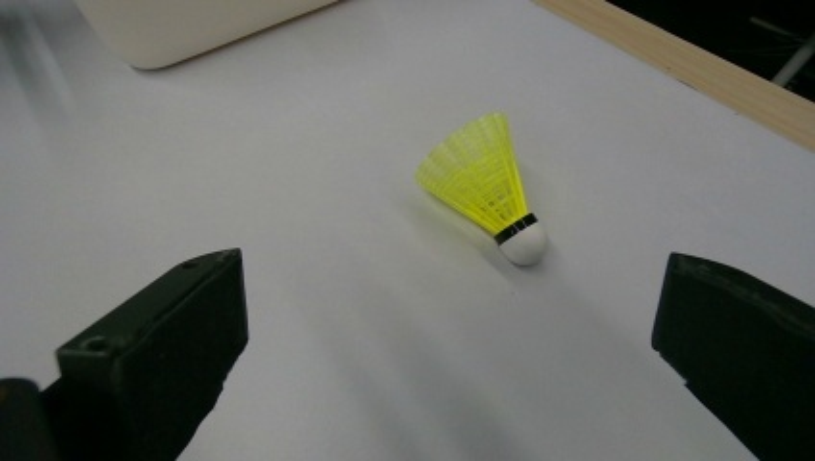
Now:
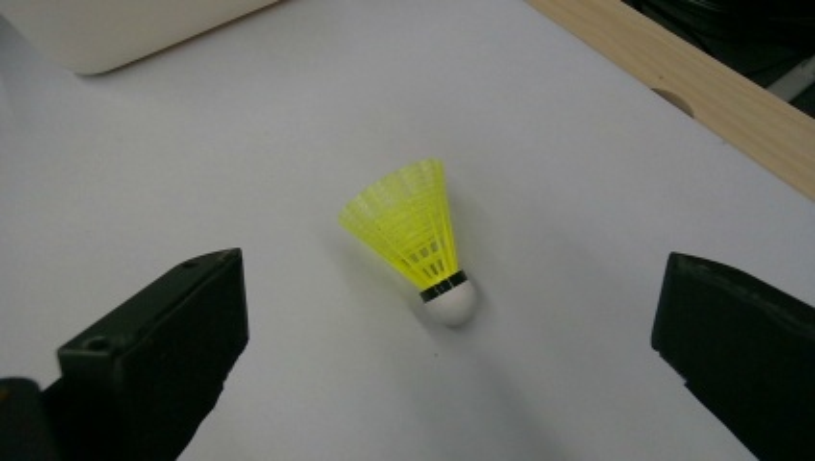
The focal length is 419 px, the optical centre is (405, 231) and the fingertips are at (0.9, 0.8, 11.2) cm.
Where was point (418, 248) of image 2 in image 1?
[494, 191]
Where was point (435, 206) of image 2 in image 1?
[507, 153]
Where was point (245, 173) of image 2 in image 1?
[307, 150]
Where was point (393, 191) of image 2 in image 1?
[474, 137]
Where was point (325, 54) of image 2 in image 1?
[371, 49]
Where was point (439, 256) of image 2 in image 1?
[512, 199]
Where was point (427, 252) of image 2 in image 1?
[503, 195]
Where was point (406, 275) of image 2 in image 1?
[480, 221]
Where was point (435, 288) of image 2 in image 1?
[510, 229]
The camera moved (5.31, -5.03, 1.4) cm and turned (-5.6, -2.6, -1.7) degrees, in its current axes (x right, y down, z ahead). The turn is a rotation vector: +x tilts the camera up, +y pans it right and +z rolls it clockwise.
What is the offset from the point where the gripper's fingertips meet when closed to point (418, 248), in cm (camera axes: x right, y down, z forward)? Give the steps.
Same point in image 1: (494, 191)
Lens distortion: small
Without the rotation = (494, 191) rotated by (5.6, 2.6, 1.7) degrees = (517, 152)
Disparity in x = 517 − 418 = 99 px
Pixels from centre = 517 − 405 = 112 px
Depth = (focal length × move right − pixels from centre × move ahead) / disparity = (419 × 5.31 − 112 × 1.4) / 99 = (2224.89 − 156.8) / 99 = 2068.09 / 99 = 20.9 cm
Right of the camera = (x − centre x) × depth / focal length = (418 − 405) × 20.9 / 419 = 0.6 cm
Down from the camera = (y − centre y) × depth / focal length = (248 − 231) × 20.9 / 419 = 0.8 cm
From the fingertips = (right, down, depth) − fingertips = (0.6, 0.8, 20.9) − (0.9, 0.8, 11.2) = (-0.3, 0.0, 9.7) cm
Would the fingertips close on that exact spot? no
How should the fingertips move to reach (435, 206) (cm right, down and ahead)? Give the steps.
Same point in image 1: (507, 153)
Lens distortion: small
Without the rotation = (507, 153) rotated by (5.6, 2.6, 1.7) degrees = (533, 112)
Disparity in x = 533 − 435 = 98 px
Pixels from centre = 533 − 405 = 128 px
Depth = (focal length × move right − pixels from centre × move ahead) / disparity = (419 × 5.31 − 128 × 1.4) / 98 = (2224.89 − 179.2) / 98 = 2045.69 / 98 = 20.9 cm
Right of the camera = (x − centre x) × depth / focal length = (435 − 405) × 20.9 / 419 = 1.5 cm
Down from the camera = (y − centre y) × depth / focal length = (206 − 231) × 20.9 / 419 = -1.2 cm
From the fingertips = (right, down, depth) − fingertips = (1.5, -1.2, 20.9) − (0.9, 0.8, 11.2) = (0.6, -2.0, 9.7) cm
Would the fingertips close on that exact spot? no
